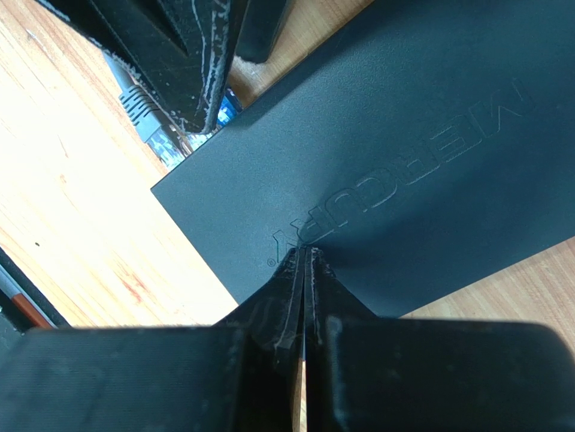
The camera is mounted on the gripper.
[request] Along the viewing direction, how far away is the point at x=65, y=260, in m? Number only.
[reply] 0.227
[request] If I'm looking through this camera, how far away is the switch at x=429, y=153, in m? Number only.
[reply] 0.137
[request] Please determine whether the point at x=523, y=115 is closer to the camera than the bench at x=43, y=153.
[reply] yes
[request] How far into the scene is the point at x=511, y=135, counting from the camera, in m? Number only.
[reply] 0.131
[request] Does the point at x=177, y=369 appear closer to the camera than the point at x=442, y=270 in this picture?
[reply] yes
